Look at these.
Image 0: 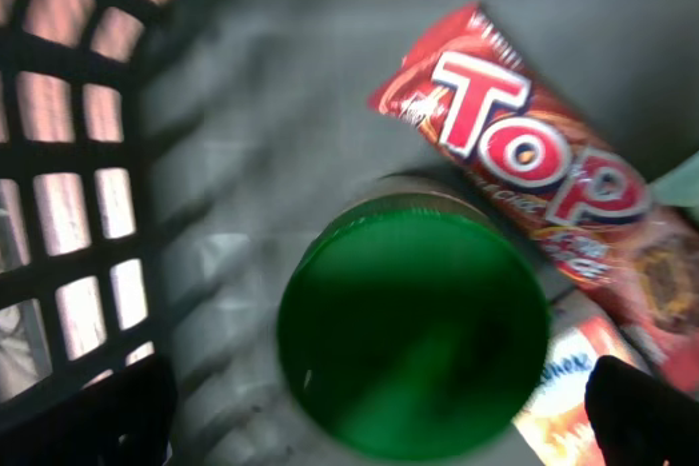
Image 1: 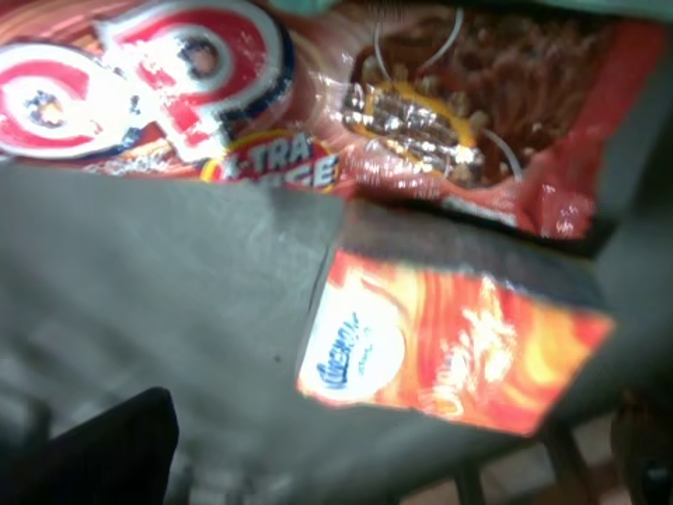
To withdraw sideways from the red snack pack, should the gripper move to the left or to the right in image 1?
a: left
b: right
a
